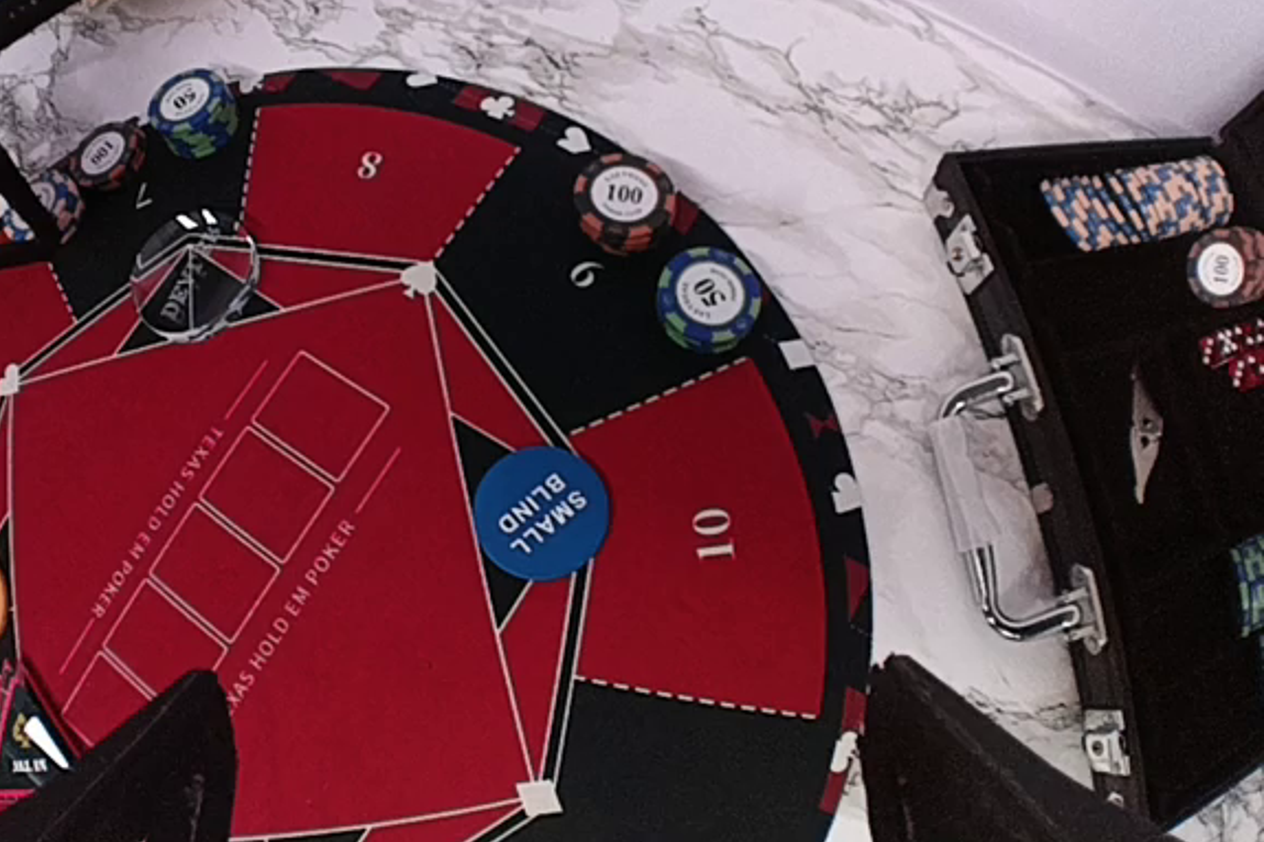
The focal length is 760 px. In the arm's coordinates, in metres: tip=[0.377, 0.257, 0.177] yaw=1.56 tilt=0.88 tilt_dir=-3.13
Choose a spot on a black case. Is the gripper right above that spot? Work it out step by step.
Black case: pixel (1148, 741)
Going straight down, the gripper lands at: (561, 685)
Offset right in the image ≈ 0.217 m
Offset up in the image ≈ -0.051 m
Image right, in the arm's axes = (cos(yaw), sin(yaw)) = (cos(1.56), sin(1.56)) = (0.011, 1.000)
Image up, in the arm's axes = (-sin(yaw), cos(yaw)) = (-1.000, 0.011)
Move = offset right × image right + offset up × image up = 0.217 × (0.011, 1.000) + (-0.051) × (-1.000, 0.011) = (0.053, 0.216) m
Target = tip + move = (0.377, 0.257) + (0.053, 0.216) = (0.430, 0.473) m
Length of the move = √(0.053² + 0.216²) = 0.222 m
Lined up (within 0.02 m)? 0.222 ≥ 0.02, so no
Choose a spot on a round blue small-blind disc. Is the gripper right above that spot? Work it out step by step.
Round blue small-blind disc: pixel (539, 504)
Going straight down, the gripper lands at: (561, 685)
Offset right in the image ≈ -0.007 m
Offset up in the image ≈ 0.065 m
Image right, in the arm's axes = (cos(yaw), sin(yaw)) = (cos(1.56), sin(1.56)) = (0.011, 1.000)
Image up, in the arm's axes = (-sin(yaw), cos(yaw)) = (-1.000, 0.011)
Move = offset right × image right + offset up × image up = -0.007 × (0.011, 1.000) + 0.065 × (-1.000, 0.011) = (-0.065, -0.006) m
Target = tip + move = (0.377, 0.257) + (-0.065, -0.006) = (0.312, 0.251) m
Length of the move = √((-0.065)² + (-0.006)²) = 0.065 m
Lined up (within 0.02 m)? 0.065 ≥ 0.02, so no
